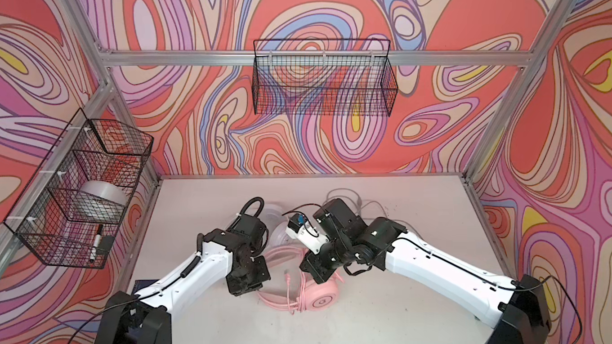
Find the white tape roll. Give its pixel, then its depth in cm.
(103, 201), 70.6 cm
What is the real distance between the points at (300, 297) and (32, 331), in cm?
56.8
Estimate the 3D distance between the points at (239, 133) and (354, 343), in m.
0.762
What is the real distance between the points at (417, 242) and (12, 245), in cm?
73.0
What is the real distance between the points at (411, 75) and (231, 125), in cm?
59.5
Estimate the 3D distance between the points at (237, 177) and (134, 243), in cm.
42.6
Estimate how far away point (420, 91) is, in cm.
103.9
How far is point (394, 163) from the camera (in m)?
1.260
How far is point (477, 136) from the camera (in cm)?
117.5
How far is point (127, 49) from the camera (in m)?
0.912
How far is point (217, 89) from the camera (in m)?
1.026
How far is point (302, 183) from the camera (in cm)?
128.5
